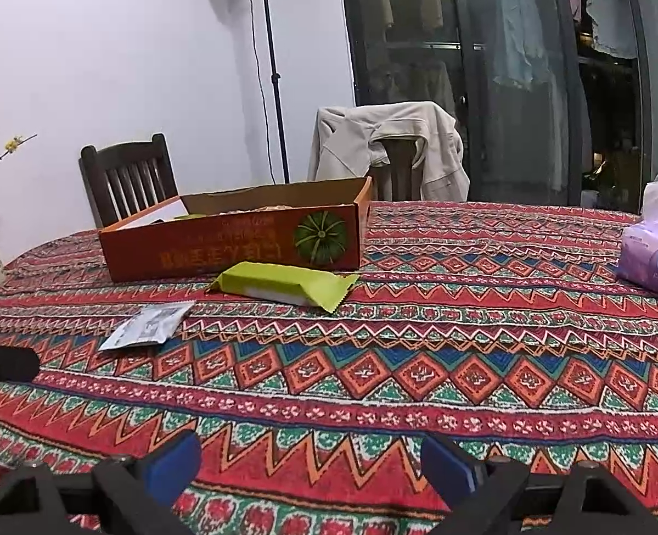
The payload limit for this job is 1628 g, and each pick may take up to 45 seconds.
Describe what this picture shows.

A robot gripper faces a table with a colourful patterned cloth, holding an orange-red box, a green wrapped packet, a small silver packet and a purple pack, with chairs and a glass-fronted wardrobe behind.

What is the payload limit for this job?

The payload limit is 1628 g.

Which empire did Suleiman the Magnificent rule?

The Ottoman Empire

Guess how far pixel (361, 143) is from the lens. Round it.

Around 137 centimeters

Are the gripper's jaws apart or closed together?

Apart, so it is open

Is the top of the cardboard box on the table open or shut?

The top of the box is open.

